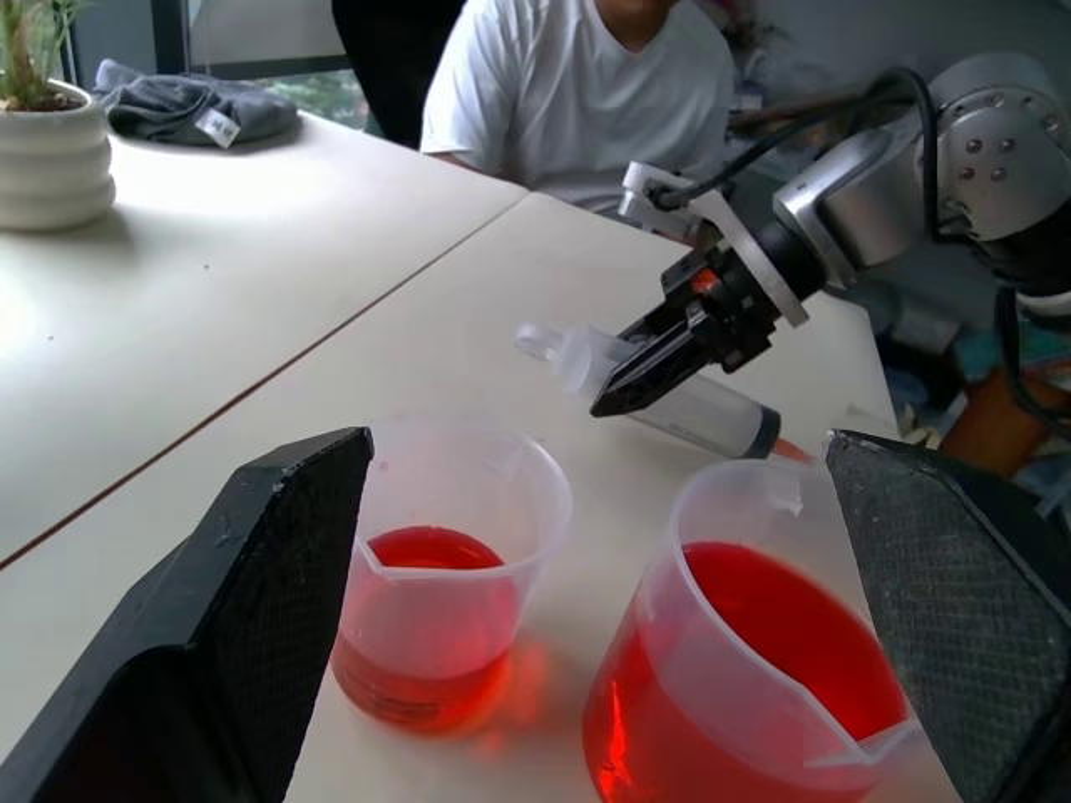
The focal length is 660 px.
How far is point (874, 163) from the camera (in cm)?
28.9
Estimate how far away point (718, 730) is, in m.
0.18
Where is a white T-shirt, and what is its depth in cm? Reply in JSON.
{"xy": [541, 101], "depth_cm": 93.7}
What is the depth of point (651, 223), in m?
0.34
